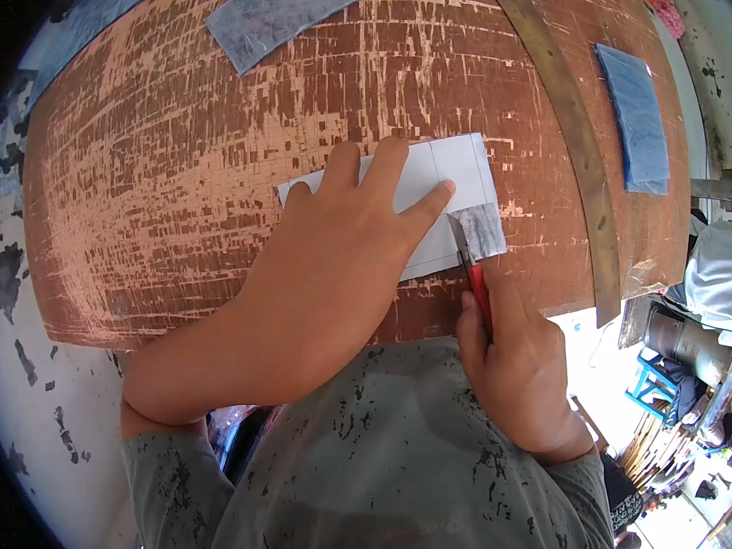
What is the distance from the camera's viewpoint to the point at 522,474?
18.1 centimetres

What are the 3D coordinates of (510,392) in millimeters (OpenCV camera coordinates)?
(93, 79, 156)

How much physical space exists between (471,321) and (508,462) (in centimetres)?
14.6

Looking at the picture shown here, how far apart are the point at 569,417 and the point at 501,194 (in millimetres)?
207

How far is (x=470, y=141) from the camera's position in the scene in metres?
0.200

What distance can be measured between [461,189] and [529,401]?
0.563 feet

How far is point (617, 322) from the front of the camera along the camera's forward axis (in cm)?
118.7

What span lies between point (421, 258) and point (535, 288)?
125 millimetres

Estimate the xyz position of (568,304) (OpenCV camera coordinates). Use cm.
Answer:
(21.8, 3.4, 24.6)

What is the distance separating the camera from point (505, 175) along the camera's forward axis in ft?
0.695

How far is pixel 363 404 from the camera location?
0.871ft

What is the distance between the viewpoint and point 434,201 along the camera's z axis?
0.188 m

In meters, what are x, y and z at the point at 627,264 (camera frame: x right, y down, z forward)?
(0.315, -0.012, 0.232)

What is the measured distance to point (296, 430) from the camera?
25.1cm

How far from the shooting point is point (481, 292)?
202 millimetres

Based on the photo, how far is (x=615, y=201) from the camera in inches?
8.27
